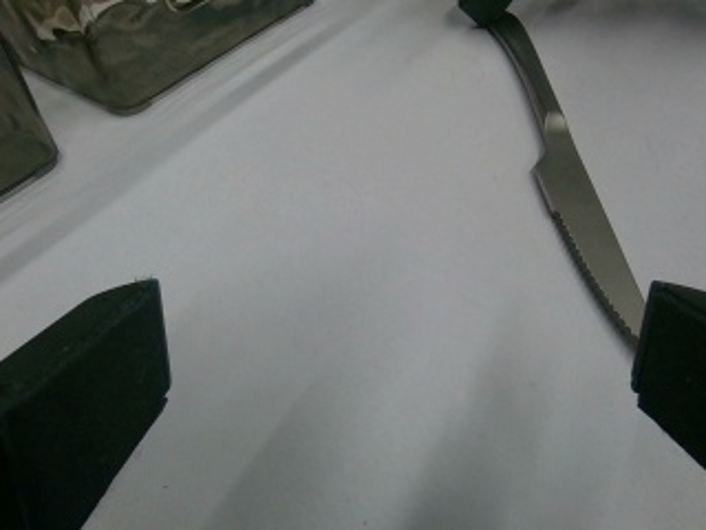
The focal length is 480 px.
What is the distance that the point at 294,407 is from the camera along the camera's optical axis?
0.437 feet

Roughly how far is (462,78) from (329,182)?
0.344ft

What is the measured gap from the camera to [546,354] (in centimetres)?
14.9

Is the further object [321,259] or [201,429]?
[321,259]

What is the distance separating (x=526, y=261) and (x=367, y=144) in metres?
0.083

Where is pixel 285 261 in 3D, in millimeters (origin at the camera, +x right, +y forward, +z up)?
(-23, 164, 1)

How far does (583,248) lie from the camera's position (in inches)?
6.75

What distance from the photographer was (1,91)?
0.156 meters

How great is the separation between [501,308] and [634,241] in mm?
67

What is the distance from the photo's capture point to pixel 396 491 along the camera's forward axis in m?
0.122

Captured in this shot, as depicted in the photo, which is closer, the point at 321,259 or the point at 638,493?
the point at 638,493

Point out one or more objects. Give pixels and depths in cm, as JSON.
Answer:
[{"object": "knife blade", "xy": [579, 217], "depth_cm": 18.2}]

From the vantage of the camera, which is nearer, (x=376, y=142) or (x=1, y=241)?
(x=1, y=241)

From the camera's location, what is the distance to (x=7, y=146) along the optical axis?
0.543ft

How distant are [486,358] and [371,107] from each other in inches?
5.19

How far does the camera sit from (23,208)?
0.171m

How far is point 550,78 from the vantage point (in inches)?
9.85

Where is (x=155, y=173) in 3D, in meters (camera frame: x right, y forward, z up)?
(-0.076, 0.186, 0.035)
